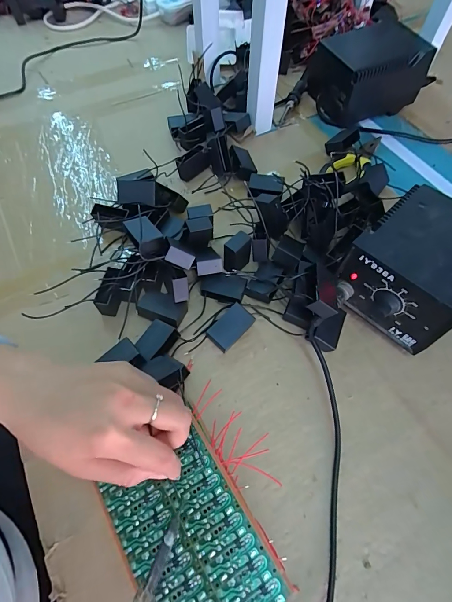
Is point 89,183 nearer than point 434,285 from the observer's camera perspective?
No

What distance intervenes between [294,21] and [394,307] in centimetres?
61.8

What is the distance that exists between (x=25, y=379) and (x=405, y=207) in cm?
37.6

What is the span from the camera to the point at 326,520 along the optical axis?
10.82 inches

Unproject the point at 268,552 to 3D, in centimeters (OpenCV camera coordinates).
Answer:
(3.2, 18.9, 24.2)

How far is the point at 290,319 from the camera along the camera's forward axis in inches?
14.18

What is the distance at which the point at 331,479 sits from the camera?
0.29 metres

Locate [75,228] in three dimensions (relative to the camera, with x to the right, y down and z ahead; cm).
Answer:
(-19.7, -9.6, 42.3)

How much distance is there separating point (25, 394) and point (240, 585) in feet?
0.67

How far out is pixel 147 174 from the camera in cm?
43.0

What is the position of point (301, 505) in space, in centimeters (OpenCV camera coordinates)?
(6.5, 17.8, 28.1)

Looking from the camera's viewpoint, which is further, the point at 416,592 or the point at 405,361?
the point at 405,361

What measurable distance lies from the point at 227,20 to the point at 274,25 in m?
0.30

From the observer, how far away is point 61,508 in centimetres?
28.2

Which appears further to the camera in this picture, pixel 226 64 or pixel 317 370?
pixel 226 64

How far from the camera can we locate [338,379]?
33.5cm

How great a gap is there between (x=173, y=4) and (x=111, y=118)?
0.36 metres

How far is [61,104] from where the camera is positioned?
54.9 centimetres

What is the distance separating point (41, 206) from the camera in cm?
43.1

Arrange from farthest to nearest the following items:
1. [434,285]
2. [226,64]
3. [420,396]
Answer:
[226,64], [420,396], [434,285]

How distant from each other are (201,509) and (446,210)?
0.37 metres

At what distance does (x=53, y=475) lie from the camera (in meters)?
0.29

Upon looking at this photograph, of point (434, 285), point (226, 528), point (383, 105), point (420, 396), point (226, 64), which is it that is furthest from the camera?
point (226, 64)
